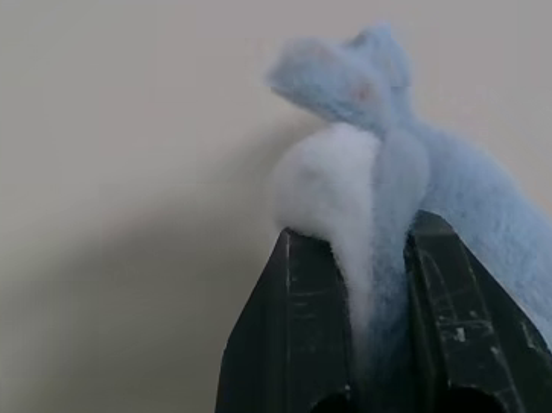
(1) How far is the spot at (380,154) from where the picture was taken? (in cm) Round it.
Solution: 8
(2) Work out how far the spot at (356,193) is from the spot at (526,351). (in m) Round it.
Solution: 0.03
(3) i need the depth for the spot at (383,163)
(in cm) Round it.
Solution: 8
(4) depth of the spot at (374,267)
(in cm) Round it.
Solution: 7
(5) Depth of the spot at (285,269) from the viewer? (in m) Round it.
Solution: 0.07
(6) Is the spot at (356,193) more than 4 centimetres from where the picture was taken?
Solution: yes
